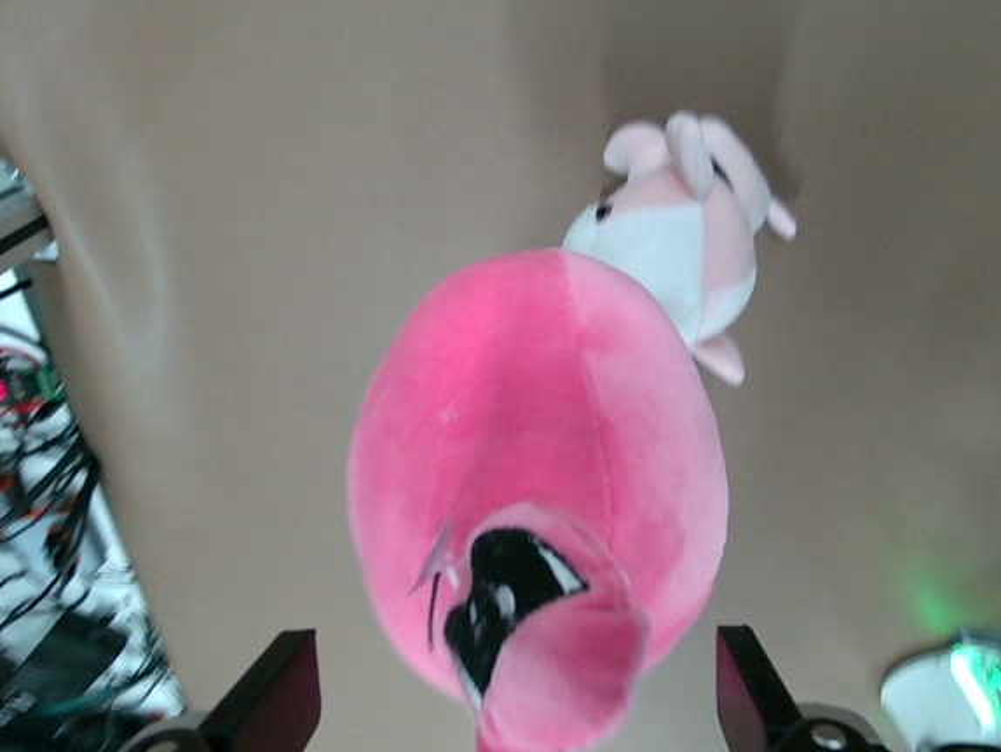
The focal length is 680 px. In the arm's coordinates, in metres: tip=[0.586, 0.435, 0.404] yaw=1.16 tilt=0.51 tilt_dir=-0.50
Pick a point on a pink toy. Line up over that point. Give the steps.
Pink toy: at (541, 489)
Spot straight below the gripper: (517, 637)
Error right in the picture ≈ 0.005 m
Error up in the picture ≈ 0.027 m
Picture right, in the arm's axes = (cos(yaw), sin(yaw)) = (cos(1.16), sin(1.16)) = (0.399, 0.917)
Picture up, in the arm's axes = (-sin(yaw), cos(yaw)) = (-0.917, 0.399)
Move = error right * picture right + error up * picture up = 0.005 * (0.399, 0.917) + 0.027 * (-0.917, 0.399) = (-0.023, 0.015) m
Goal = tip + move = (0.586, 0.435) + (-0.023, 0.015) = (0.563, 0.450) m
Distance to move = sqrt((-0.023)^2 + 0.015^2) = 0.027 m
Lined up before moving (within 0.02 m)? 0.027 >= 0.02, so no
